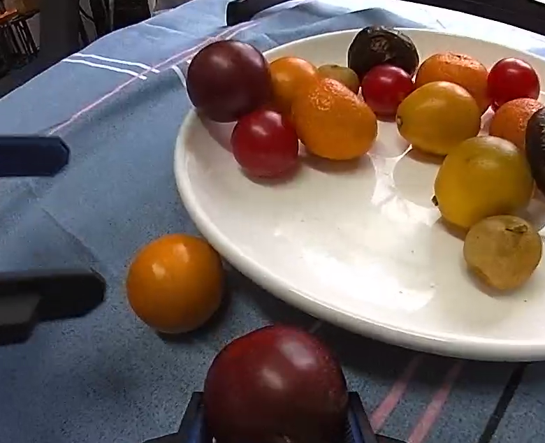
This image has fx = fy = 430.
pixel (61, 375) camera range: 5.8 in
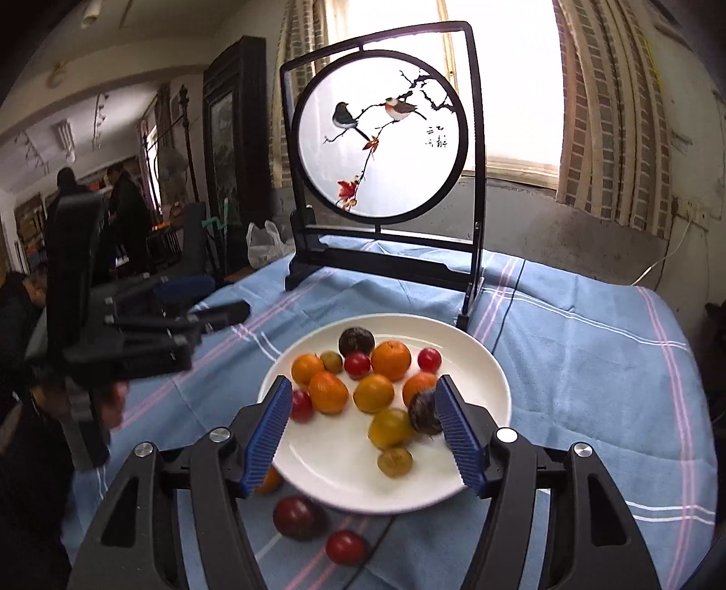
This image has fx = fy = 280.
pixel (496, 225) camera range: 37.8 in
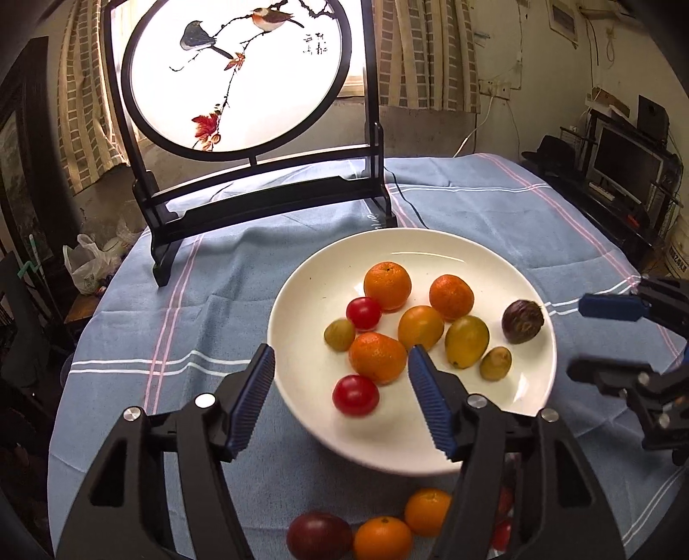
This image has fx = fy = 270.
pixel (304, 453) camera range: 6.4 in
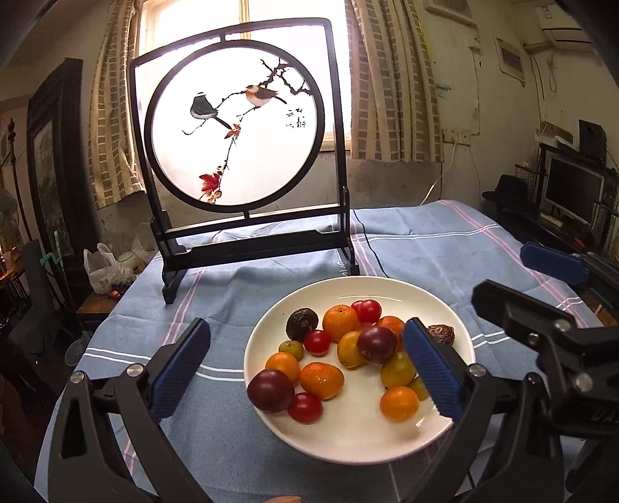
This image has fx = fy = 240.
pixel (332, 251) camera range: 18.7 in
